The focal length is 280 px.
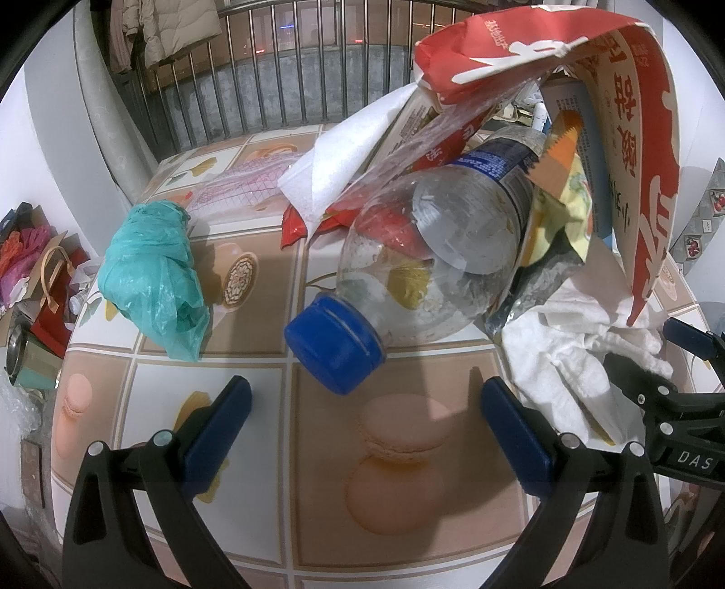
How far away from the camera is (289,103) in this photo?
5.013ft

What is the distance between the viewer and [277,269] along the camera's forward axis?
0.502 ft

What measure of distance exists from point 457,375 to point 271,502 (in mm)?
93

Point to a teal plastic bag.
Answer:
(154, 267)

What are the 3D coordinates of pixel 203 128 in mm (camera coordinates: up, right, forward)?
(1285, -1147, 1505)

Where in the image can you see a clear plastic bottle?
(431,258)

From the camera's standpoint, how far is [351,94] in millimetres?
1548

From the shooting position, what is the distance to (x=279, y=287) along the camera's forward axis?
14.6cm

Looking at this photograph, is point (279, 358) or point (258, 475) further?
point (279, 358)

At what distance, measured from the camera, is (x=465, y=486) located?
85 mm

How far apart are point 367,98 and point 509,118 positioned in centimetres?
137.5

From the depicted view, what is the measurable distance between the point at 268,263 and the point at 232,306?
0.034 metres

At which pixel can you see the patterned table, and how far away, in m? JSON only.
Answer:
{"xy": [408, 499], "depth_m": 0.084}

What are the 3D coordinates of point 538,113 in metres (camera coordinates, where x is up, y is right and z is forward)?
(0.522, 0.486, 0.514)

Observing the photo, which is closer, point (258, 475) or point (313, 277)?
point (258, 475)

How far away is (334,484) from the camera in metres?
0.088

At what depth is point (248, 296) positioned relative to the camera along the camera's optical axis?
142 mm

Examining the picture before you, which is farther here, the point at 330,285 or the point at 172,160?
the point at 172,160

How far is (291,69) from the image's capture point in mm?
1322
